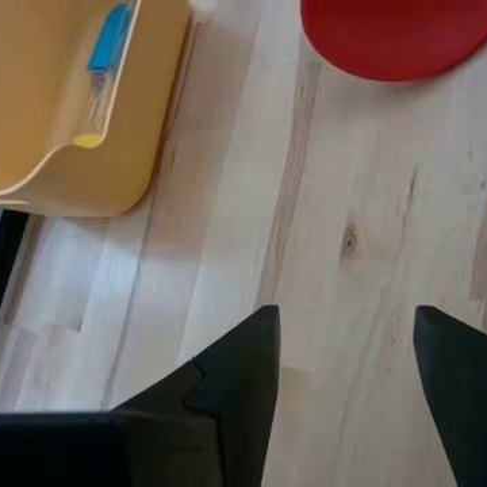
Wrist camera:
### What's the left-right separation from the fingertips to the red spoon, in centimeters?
right by 3.0 centimetres

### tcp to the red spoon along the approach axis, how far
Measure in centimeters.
about 14.4 centimetres

